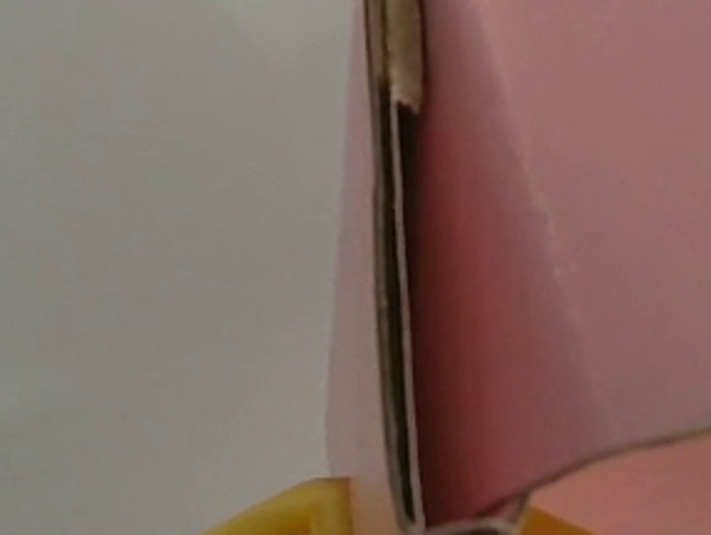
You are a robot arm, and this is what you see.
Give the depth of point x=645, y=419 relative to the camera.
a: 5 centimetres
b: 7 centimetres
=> a
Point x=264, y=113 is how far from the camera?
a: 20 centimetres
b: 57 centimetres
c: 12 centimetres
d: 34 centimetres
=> d
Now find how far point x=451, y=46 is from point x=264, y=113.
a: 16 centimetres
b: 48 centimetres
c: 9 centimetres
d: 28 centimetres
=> d
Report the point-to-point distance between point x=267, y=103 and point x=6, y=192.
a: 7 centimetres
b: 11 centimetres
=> b
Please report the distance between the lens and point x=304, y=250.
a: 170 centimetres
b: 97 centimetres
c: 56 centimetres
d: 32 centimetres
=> d
